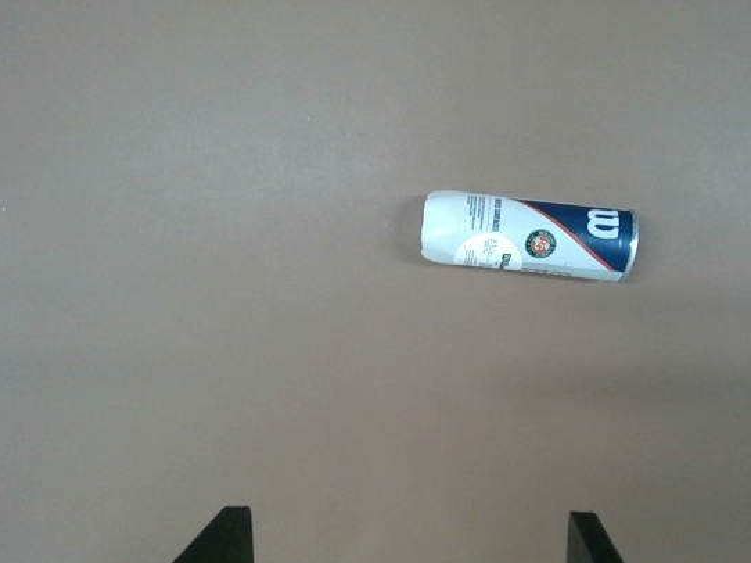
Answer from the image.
the can located at (470, 229) camera distance: 53 cm
true width of the can located at (470, 229): 7 cm
